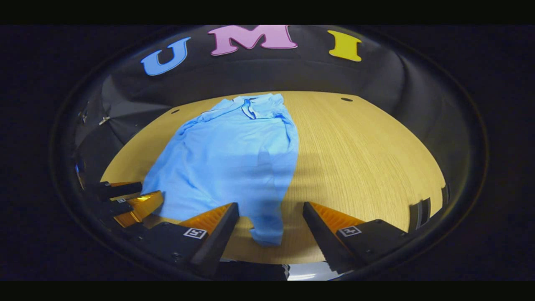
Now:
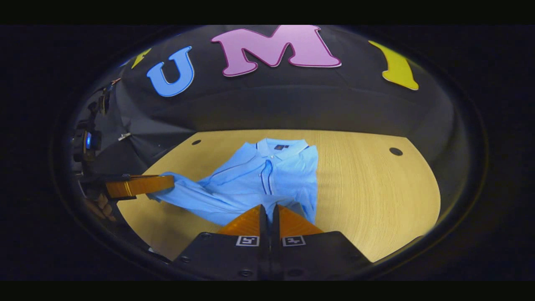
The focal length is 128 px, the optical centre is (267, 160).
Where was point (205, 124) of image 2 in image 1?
[181, 98]
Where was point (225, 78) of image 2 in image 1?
[212, 56]
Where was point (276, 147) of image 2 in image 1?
[249, 99]
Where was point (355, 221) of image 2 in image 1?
[325, 126]
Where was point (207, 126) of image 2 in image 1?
[185, 98]
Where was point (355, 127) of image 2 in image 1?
[310, 87]
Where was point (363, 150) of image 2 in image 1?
[318, 100]
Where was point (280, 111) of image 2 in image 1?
[250, 77]
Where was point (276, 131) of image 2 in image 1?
[245, 94]
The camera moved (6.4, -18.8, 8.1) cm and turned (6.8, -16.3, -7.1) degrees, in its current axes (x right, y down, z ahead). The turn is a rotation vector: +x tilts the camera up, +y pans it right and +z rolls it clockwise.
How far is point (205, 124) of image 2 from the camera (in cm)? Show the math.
Same point in image 1: (181, 98)
Lens distortion: too large to triangulate
Depth by eye ≈ 62.5 cm
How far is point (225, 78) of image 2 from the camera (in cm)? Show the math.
Same point in image 1: (212, 56)
Lens distortion: too large to triangulate
Depth by eye ≈ 34.2 cm
